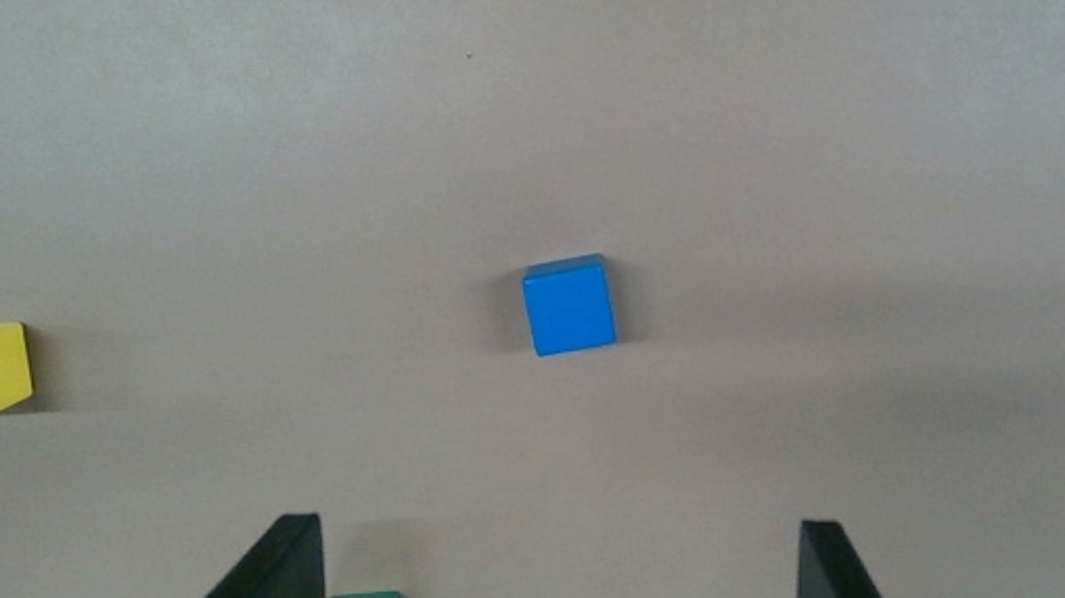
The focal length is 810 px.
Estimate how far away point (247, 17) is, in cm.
50.1
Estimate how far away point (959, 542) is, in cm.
58.1
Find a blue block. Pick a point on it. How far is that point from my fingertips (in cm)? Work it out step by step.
Where the fingertips would meet: at (569, 540), depth ≈ 16.4 cm
Blue block: at (568, 304), depth ≈ 49.1 cm
Forward = object depth - fingertip depth = 49.1 - 16.4 = 32.7 cm
Right of the fingertips ≈ -2.2 cm
Down from the fingertips ≈ -2.4 cm
Straight-line distance = √(forward² + right² + down²) = √(32.7² + (-2.2)² + (-2.4)²) = 32.9 cm
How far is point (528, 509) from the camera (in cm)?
55.9
